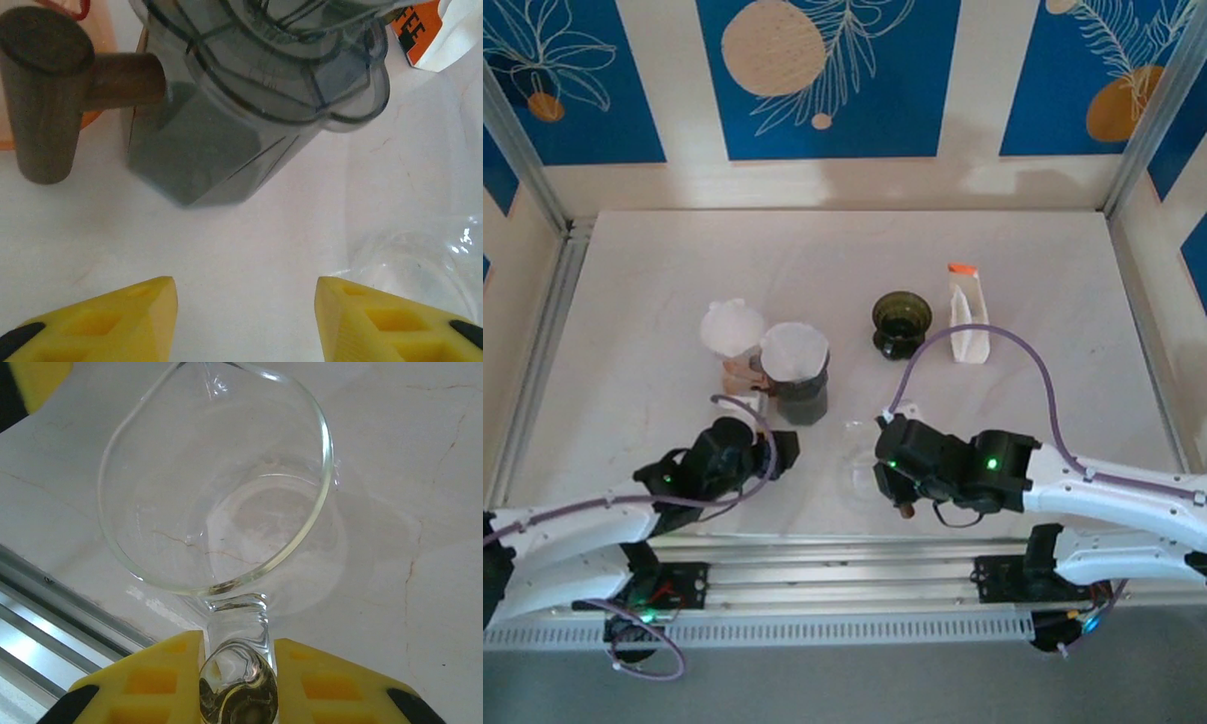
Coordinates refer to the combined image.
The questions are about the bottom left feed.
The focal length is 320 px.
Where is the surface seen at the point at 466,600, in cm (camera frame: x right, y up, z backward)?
(12.5, -3.2, -17.9)

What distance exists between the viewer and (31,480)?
0.808ft

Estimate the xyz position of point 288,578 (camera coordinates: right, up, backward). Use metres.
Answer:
(0.029, -0.022, -0.200)

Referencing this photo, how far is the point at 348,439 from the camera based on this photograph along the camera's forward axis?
196 millimetres

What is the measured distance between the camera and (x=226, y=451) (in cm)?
21.2

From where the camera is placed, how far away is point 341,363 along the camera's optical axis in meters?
0.199

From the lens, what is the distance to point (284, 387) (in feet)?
0.675

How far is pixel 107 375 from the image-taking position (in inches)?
9.26

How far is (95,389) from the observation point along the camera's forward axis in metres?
0.237

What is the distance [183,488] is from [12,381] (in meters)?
0.108

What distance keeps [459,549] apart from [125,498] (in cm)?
21.3

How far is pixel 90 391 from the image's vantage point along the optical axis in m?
0.238

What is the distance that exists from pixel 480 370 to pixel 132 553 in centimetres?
24.1

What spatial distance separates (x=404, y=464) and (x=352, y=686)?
0.162 m

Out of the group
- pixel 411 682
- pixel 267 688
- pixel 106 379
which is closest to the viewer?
pixel 267 688

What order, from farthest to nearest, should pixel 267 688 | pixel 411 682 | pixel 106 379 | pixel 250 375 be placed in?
pixel 106 379, pixel 250 375, pixel 411 682, pixel 267 688

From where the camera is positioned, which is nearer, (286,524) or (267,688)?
(267,688)

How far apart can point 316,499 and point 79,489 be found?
0.172 metres

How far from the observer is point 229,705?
0.214ft

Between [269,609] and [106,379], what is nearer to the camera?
[269,609]

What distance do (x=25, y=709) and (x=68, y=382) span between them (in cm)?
25.2

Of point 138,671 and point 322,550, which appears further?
point 322,550

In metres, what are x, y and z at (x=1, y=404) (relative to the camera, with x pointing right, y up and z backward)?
(-0.101, 0.059, -0.132)
